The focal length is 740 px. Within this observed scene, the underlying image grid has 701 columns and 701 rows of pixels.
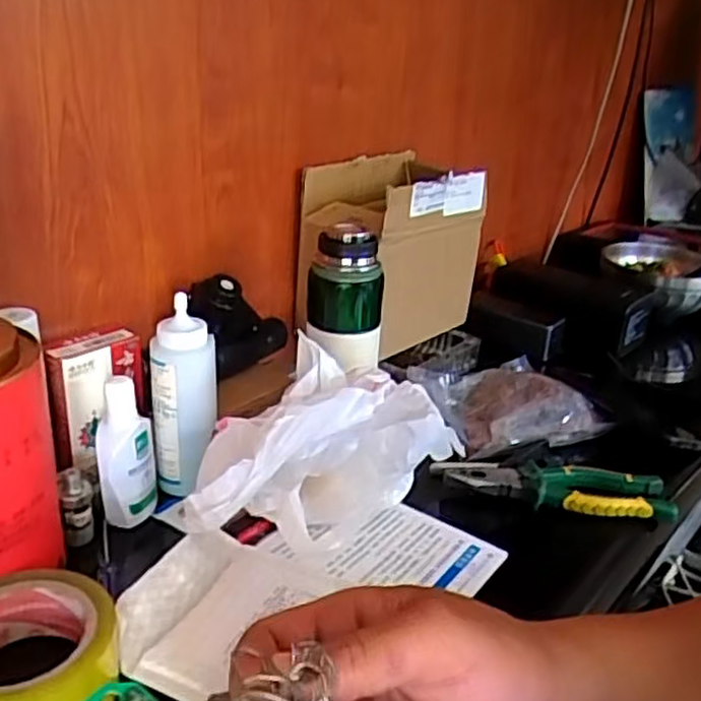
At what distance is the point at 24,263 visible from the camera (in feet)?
1.806

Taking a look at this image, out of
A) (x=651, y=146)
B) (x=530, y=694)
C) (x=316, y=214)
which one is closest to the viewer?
(x=530, y=694)

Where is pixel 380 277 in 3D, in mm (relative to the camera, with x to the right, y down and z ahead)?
(25, -60, 615)

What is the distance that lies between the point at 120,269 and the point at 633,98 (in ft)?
3.223

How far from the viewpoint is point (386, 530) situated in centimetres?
57.9

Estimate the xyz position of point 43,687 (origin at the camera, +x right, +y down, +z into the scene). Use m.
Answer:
(-0.162, 0.177, 0.389)

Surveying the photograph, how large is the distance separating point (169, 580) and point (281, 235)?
36.9 centimetres

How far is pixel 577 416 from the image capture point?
72.0cm

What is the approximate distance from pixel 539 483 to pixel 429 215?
283 mm

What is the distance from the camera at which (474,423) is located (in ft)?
2.286

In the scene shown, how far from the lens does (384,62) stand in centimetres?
79.1

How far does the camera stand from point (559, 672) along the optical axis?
281 millimetres

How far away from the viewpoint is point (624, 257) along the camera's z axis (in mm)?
1103

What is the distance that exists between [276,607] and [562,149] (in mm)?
900

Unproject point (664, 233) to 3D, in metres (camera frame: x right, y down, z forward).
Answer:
(0.572, -0.213, 1.344)

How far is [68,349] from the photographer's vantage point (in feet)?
1.870

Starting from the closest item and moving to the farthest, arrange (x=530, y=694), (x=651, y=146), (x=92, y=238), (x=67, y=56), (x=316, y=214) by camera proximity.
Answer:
(x=530, y=694) → (x=67, y=56) → (x=92, y=238) → (x=316, y=214) → (x=651, y=146)

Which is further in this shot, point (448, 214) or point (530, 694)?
point (448, 214)

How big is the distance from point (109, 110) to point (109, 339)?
180 millimetres

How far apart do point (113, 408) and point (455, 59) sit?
1.853 ft

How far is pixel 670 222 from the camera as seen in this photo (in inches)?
53.54

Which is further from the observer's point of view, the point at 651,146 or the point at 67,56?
the point at 651,146

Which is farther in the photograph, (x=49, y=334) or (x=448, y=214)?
(x=448, y=214)
